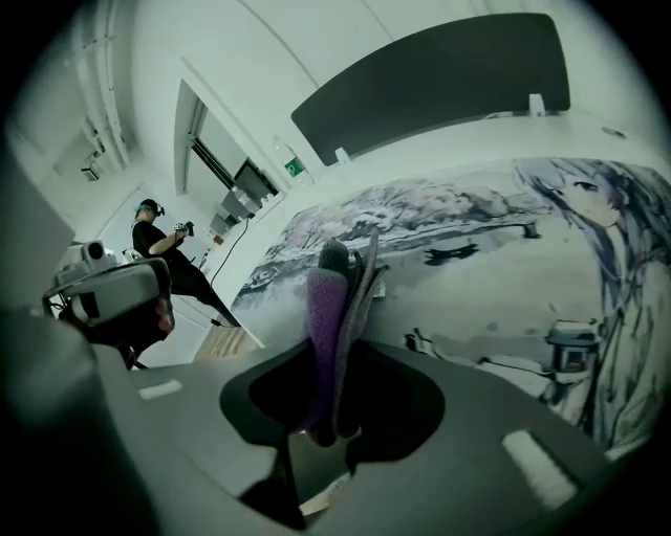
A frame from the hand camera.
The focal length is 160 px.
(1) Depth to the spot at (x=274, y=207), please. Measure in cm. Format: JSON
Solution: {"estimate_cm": 70.8}
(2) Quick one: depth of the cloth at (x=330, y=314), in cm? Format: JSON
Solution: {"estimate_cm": 9.2}
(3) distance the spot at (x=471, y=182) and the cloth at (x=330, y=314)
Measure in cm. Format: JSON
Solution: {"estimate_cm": 21.7}
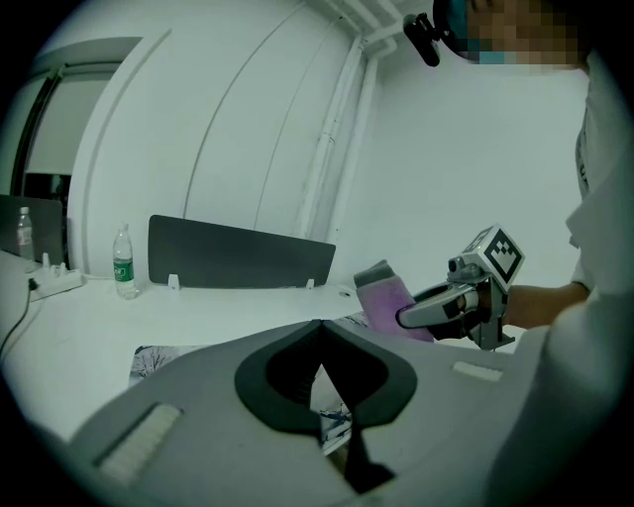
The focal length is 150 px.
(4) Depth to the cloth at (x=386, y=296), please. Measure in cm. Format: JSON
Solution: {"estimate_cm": 18.0}
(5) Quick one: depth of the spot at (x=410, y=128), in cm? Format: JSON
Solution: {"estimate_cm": 68.1}
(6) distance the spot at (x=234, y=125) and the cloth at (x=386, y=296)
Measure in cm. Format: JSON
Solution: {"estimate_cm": 78.8}
